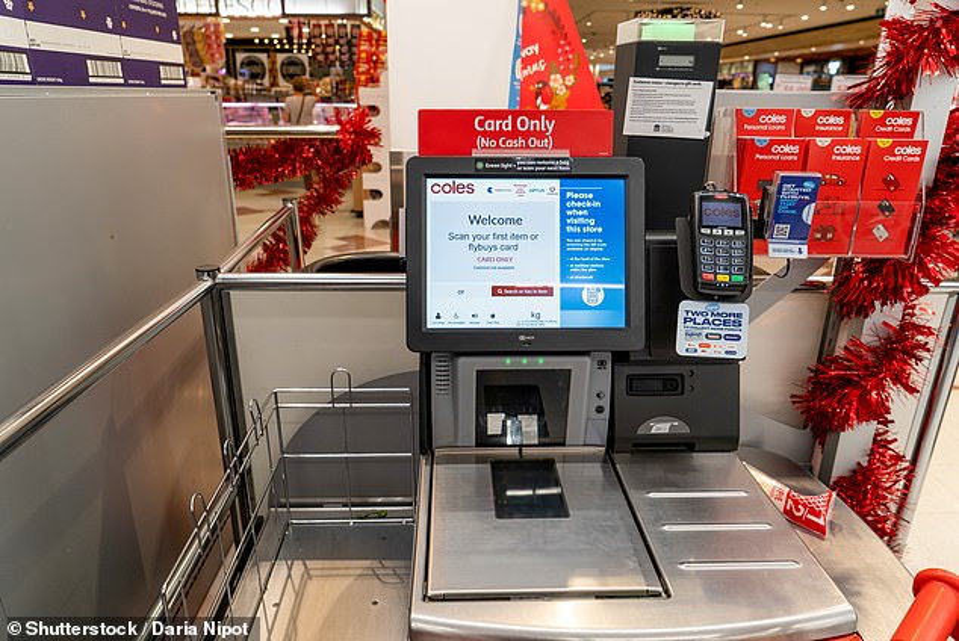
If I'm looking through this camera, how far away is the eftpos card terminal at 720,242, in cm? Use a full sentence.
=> The eftpos card terminal at 720,242 has a depth from the camera of 150.1 centimetres.
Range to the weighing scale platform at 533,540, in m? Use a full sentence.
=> The weighing scale platform at 533,540 lies at roughly 1.373 metres from the camera.
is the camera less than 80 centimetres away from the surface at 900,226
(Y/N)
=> N
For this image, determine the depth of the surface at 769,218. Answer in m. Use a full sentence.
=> The estimated depth of the surface at 769,218 from the camera is 1.718 metres.
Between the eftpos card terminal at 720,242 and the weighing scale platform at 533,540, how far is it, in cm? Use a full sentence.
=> Taking depth into account, the weighing scale platform at 533,540 and the eftpos card terminal at 720,242 are 56.8 centimetres apart.
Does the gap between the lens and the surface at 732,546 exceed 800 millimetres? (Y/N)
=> Y
